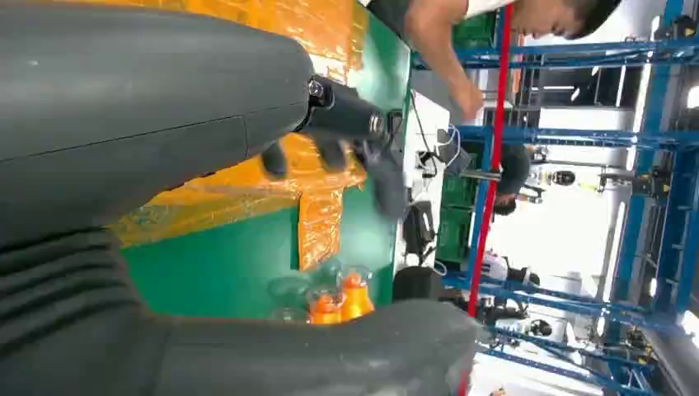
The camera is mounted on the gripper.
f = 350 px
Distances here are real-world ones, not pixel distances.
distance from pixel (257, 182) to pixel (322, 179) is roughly 5.7 inches
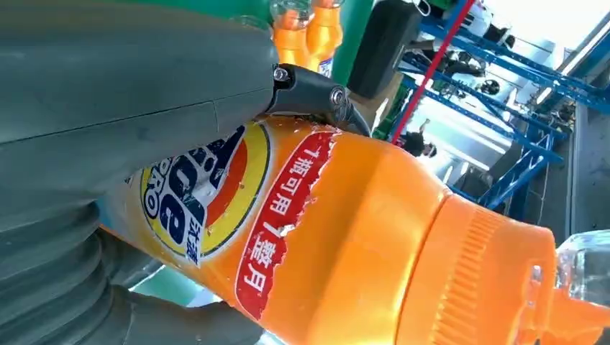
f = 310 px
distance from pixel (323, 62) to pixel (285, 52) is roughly 4.4 inches
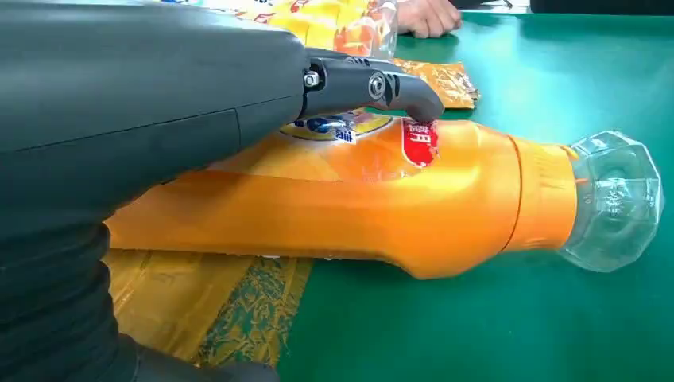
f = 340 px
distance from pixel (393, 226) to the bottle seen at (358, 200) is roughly 0.7 inches
